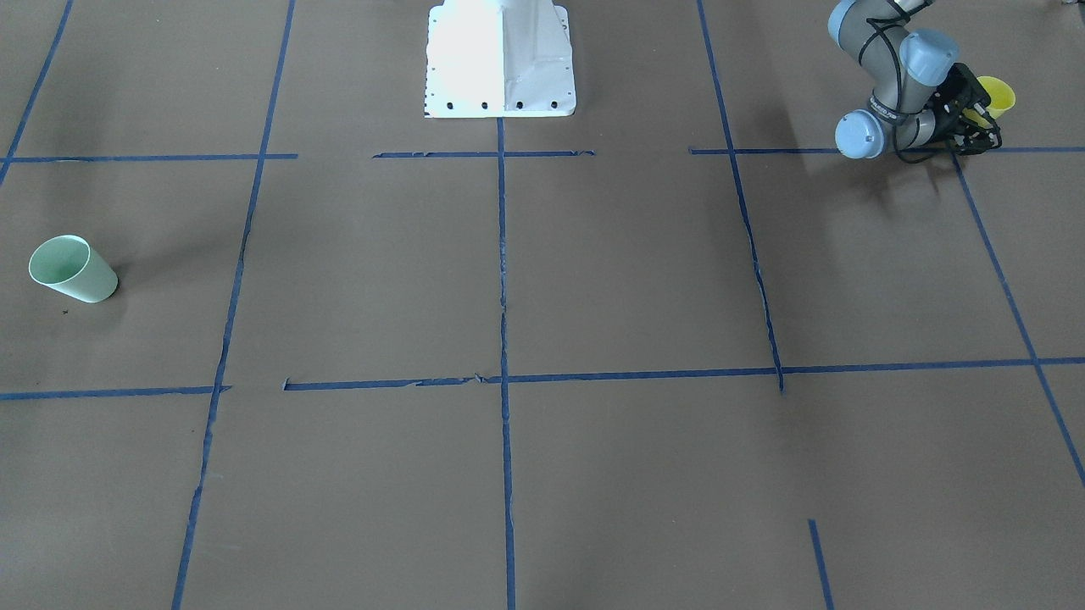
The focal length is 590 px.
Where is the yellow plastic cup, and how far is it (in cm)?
(1004, 99), 95.3 cm
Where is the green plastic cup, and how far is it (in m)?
(68, 263), 0.834 m
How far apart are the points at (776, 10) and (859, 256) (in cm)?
56.3
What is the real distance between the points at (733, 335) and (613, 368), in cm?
19.2
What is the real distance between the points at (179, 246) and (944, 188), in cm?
125.6
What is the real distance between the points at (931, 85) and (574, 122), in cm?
53.6
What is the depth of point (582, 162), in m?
1.001
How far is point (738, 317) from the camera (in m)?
0.891
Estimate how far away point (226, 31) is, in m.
1.084
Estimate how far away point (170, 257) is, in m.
0.888
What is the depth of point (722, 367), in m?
0.855
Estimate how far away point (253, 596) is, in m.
0.713
